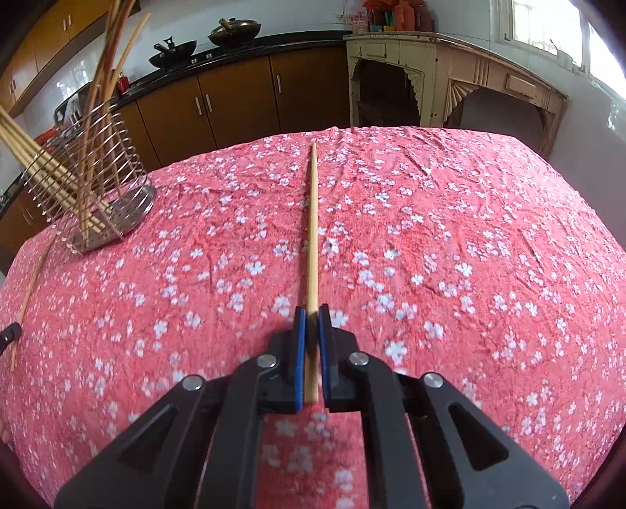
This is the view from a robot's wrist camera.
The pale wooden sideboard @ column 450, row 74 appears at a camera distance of 39.5 cm.
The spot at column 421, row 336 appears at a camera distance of 11.4 cm.
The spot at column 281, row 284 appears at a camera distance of 14.2 cm.
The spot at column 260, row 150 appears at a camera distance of 26.5 cm.
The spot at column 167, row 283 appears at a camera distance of 14.8 cm.
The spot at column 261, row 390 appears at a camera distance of 6.8 cm.
